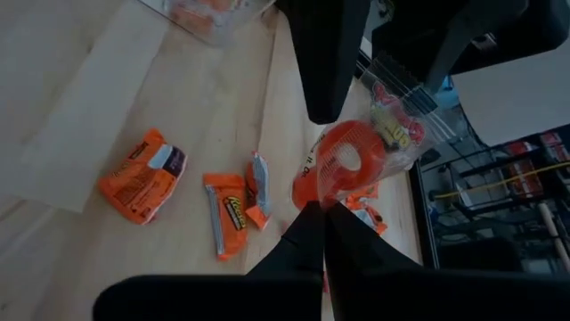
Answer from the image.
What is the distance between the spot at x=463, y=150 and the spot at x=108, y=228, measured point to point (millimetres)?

3983 millimetres

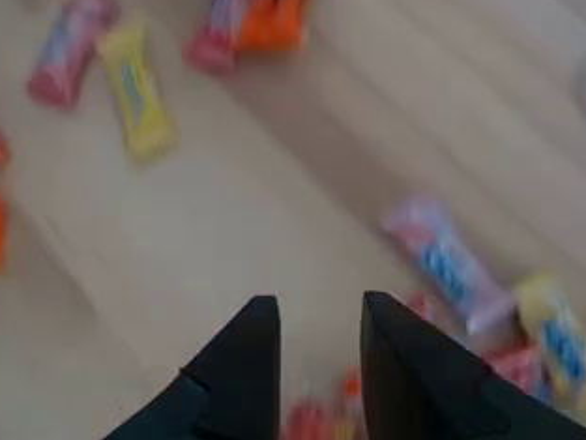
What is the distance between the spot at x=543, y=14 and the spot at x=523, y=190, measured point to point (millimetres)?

87 millimetres

